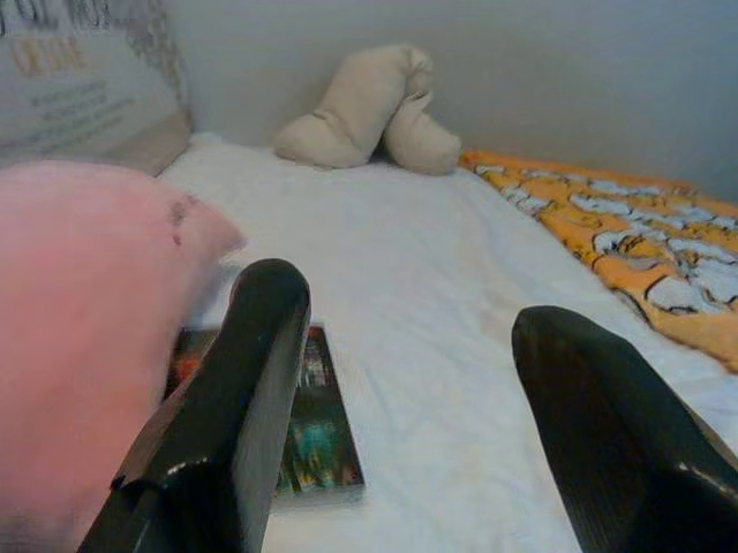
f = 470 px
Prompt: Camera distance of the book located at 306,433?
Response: 358 millimetres from the camera.

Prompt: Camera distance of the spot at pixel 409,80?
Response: 1174 millimetres from the camera.

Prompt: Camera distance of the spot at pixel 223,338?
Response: 74 millimetres from the camera.

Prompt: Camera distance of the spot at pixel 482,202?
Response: 1040 millimetres from the camera.

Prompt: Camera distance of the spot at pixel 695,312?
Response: 611 millimetres from the camera.

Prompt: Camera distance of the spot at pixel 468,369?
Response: 476 millimetres from the camera.

